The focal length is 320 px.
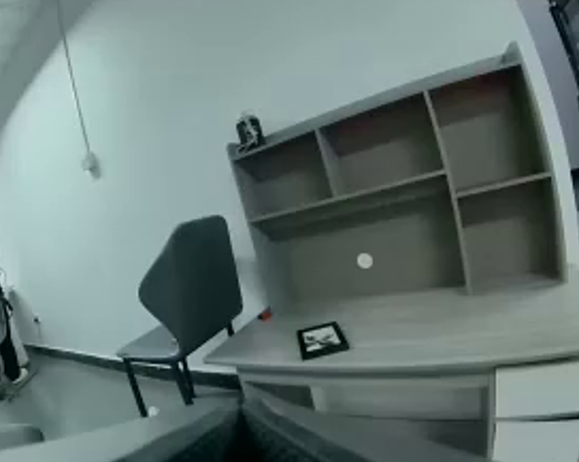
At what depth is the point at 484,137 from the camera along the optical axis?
2.763 feet

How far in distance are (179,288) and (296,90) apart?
74.9cm

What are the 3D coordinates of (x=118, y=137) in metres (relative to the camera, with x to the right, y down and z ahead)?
(-0.858, -0.489, 1.460)

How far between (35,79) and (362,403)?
2.783 metres

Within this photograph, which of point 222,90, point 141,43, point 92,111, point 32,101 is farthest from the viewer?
point 32,101

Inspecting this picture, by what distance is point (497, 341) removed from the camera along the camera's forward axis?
579 mm

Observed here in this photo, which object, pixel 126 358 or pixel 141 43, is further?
pixel 141 43

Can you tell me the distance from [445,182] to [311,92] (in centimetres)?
50.3

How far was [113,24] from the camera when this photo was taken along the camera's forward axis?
135.3 centimetres

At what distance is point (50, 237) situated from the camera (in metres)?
1.962

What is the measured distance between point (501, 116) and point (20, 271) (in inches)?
139.08

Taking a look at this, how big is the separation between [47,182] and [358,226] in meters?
2.090

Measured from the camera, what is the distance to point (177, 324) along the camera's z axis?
35.16 inches

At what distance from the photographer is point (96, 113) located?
1.506 meters

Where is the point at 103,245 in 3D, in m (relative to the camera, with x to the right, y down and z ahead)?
(-1.077, 0.081, 1.670)

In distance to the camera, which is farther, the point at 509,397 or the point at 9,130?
the point at 9,130

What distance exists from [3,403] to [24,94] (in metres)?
2.411

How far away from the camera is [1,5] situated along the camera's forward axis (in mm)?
1431

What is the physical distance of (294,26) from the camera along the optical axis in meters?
1.003

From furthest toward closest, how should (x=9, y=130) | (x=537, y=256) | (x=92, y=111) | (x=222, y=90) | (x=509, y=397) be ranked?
(x=9, y=130)
(x=92, y=111)
(x=222, y=90)
(x=537, y=256)
(x=509, y=397)

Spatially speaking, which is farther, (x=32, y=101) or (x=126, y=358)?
(x=32, y=101)

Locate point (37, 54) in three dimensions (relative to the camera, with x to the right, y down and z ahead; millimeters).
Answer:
(-1739, -1299, 1709)

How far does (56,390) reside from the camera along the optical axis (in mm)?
1803
